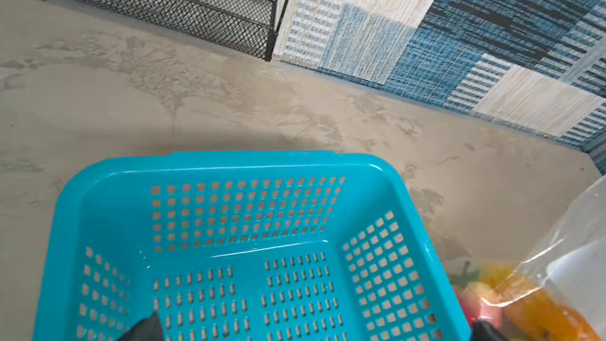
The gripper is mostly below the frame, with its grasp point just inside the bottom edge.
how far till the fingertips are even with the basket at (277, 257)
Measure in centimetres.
About 18.4 centimetres

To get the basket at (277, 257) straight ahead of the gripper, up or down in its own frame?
Down

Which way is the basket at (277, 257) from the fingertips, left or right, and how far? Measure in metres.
0.035 metres to the left

